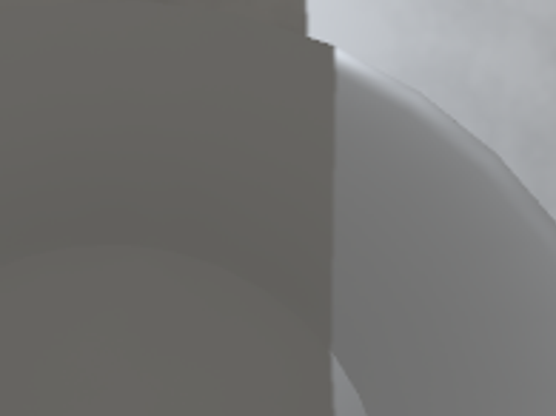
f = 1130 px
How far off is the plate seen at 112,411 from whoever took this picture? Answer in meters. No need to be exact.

It's 0.16 m away.

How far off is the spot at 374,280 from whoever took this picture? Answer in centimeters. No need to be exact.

It's roughly 16 cm from the lens.

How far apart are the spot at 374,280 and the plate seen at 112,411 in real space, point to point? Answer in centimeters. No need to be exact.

It comes to 4 cm.

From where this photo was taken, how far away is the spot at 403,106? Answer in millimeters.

About 146 mm.

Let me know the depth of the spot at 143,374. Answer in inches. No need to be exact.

I'd estimate 6 in.

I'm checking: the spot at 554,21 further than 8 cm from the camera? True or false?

True

